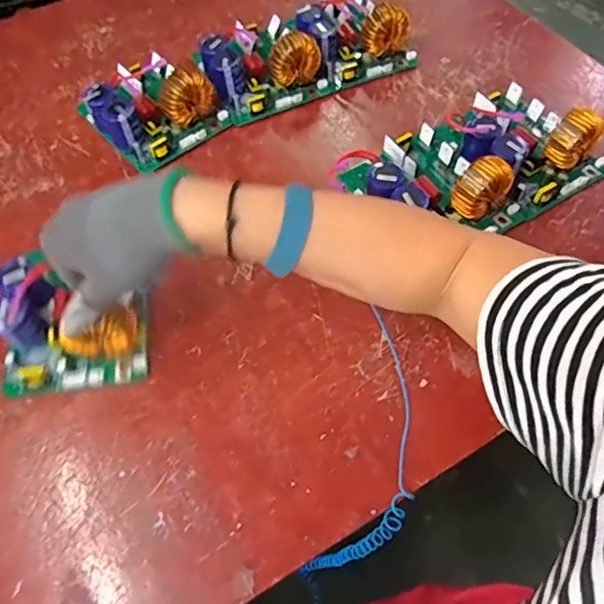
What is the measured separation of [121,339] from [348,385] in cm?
19.0

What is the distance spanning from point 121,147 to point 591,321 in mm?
510

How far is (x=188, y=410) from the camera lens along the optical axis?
0.44 meters

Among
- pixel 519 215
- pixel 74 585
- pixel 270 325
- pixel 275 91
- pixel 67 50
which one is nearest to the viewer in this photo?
pixel 74 585

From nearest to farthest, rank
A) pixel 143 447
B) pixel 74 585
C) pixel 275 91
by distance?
pixel 74 585, pixel 143 447, pixel 275 91

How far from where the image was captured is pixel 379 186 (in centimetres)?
50.2

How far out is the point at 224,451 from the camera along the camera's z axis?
1.388 feet

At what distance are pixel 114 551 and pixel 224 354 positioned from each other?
0.17m

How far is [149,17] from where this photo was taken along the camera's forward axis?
737 mm

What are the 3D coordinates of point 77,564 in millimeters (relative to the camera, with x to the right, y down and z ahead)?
(-159, 187, 383)

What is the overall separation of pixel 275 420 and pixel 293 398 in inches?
0.93

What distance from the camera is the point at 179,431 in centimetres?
43.3

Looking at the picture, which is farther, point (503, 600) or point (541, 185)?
point (541, 185)

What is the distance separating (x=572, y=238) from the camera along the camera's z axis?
51.9cm

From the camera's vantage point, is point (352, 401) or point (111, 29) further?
point (111, 29)

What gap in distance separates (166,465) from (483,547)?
0.87m

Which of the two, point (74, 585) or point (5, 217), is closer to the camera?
point (74, 585)

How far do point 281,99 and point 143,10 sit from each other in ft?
0.96

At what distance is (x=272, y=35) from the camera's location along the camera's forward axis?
2.259 ft

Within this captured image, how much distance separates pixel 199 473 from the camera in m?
0.41

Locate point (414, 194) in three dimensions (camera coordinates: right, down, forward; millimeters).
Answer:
(103, -98, 494)

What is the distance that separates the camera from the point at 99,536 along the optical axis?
1.288ft

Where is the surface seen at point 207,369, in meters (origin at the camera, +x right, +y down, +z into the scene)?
(-0.080, 0.057, 0.458)
